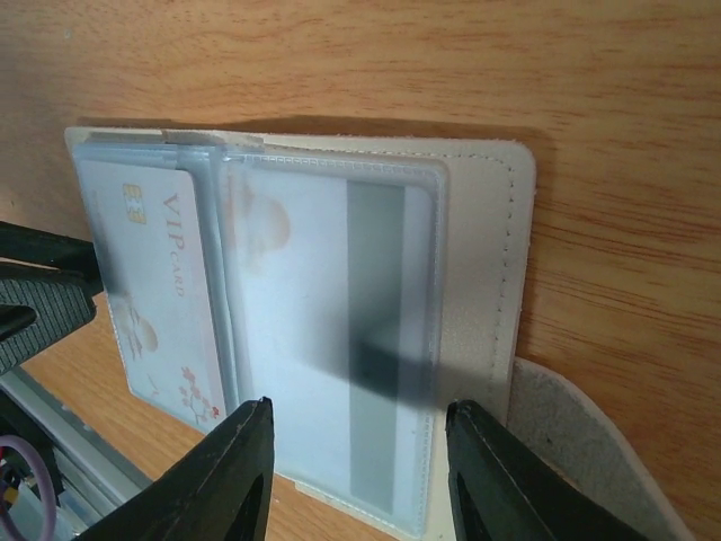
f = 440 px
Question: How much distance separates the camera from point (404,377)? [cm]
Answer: 9.6

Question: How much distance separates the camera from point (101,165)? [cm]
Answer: 13.2

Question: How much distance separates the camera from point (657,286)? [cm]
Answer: 6.9

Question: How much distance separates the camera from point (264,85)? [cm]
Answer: 10.3

